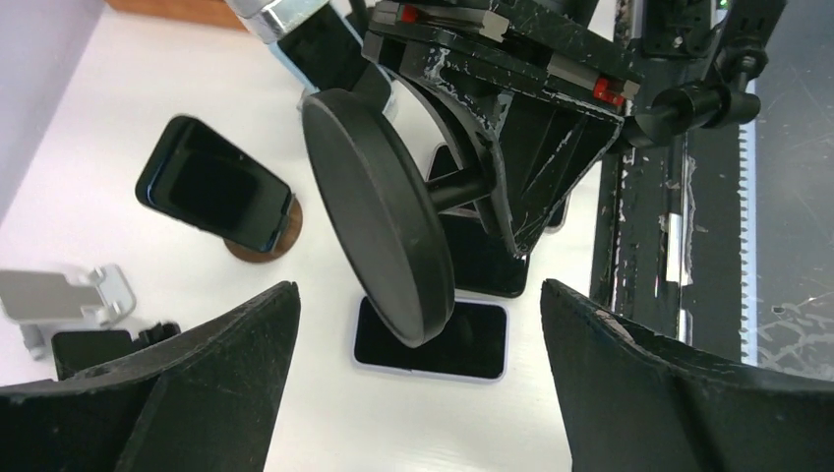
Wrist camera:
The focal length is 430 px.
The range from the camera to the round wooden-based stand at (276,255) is 46.0 centimetres.
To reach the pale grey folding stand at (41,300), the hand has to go left.
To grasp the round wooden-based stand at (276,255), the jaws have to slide left.
